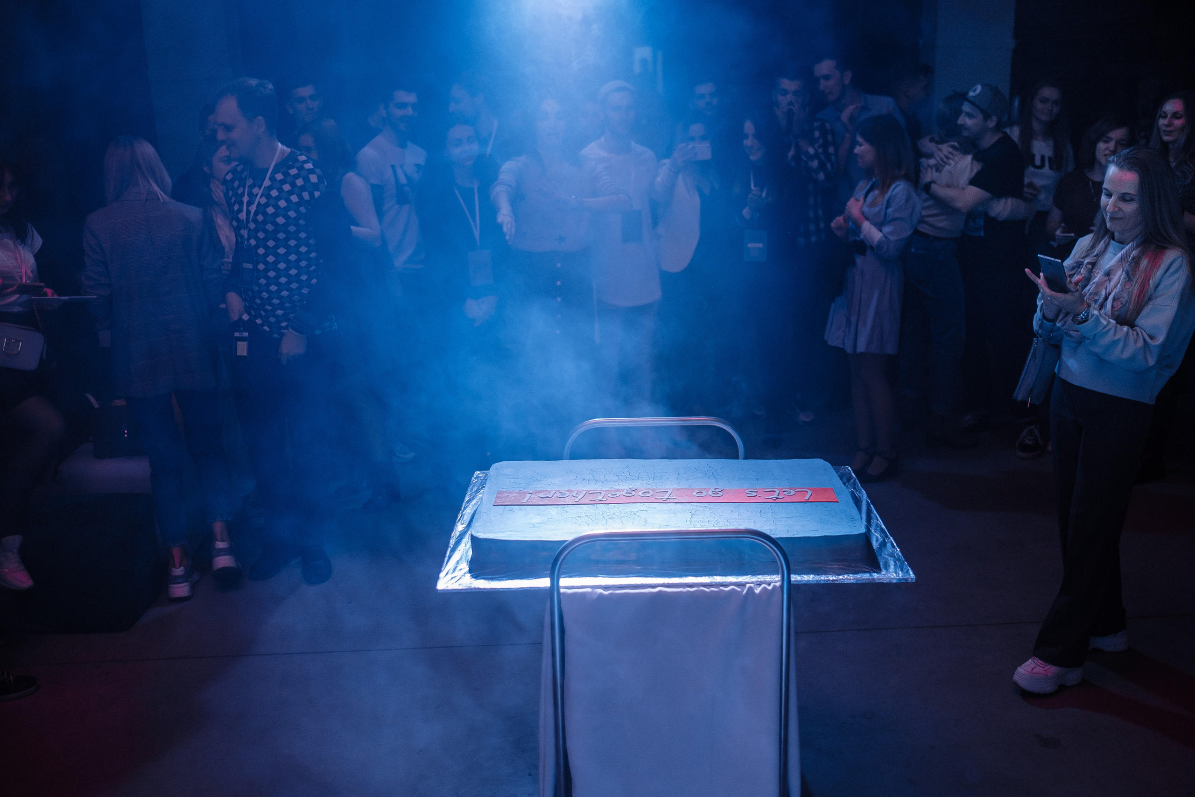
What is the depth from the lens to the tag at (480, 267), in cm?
535.0
